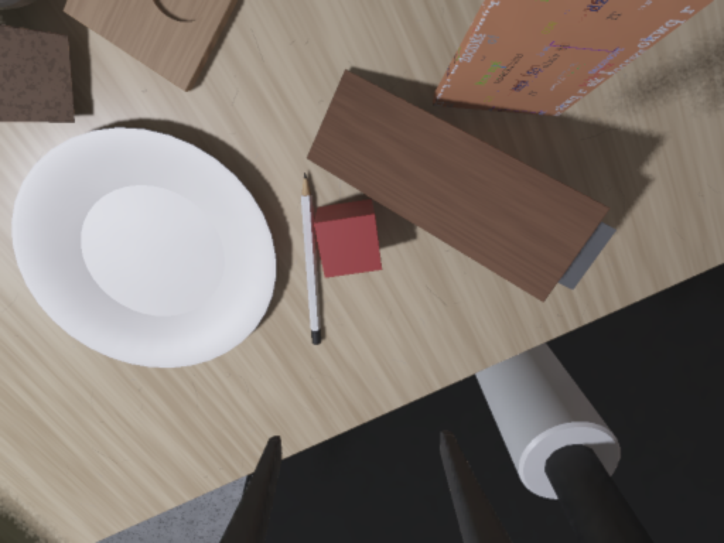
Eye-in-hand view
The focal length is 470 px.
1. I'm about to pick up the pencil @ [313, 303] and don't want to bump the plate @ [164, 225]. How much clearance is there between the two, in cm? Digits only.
2.3
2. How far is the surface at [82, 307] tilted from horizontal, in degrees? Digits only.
16
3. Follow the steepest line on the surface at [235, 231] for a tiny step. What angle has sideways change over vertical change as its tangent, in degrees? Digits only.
71
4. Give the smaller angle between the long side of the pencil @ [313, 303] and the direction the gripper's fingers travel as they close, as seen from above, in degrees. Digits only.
90
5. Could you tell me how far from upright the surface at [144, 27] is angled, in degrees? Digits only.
90
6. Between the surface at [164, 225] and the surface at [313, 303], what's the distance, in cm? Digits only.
12.0
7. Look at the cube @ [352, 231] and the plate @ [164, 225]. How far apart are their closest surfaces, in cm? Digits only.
3.4
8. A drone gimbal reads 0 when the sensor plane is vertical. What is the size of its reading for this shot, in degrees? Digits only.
67
